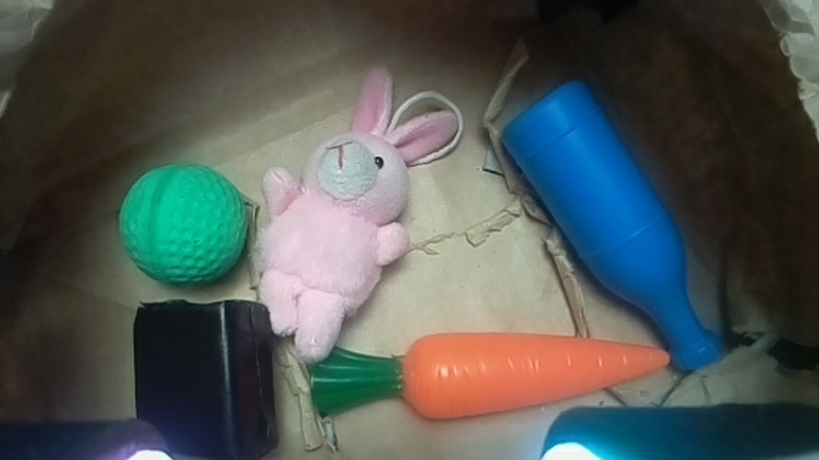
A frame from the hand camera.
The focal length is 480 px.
[request] After turning the image 90 degrees clockwise, is the pink bunny above or below the green ball?
[reply] below
[request] Which side should I shove the green ball from, right or left, so it slides out of the frame across the closer side edge?
[reply] right
